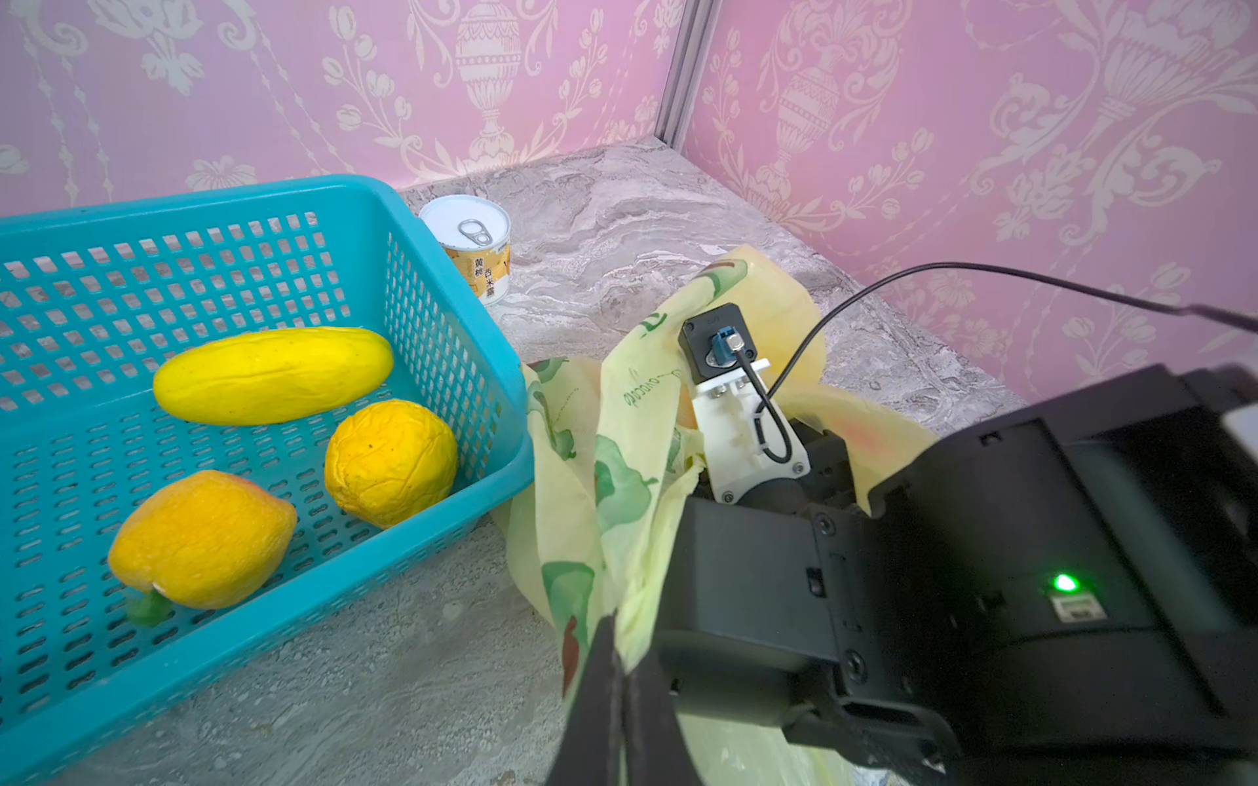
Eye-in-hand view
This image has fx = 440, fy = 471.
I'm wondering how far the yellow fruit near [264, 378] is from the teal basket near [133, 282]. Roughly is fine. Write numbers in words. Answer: nine centimetres
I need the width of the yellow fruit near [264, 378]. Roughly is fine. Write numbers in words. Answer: six centimetres
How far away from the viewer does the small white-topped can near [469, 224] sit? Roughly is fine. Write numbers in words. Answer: thirty-eight centimetres
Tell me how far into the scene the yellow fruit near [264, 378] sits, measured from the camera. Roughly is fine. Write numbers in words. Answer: twenty-seven centimetres
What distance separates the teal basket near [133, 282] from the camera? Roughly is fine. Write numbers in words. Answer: twenty-seven centimetres
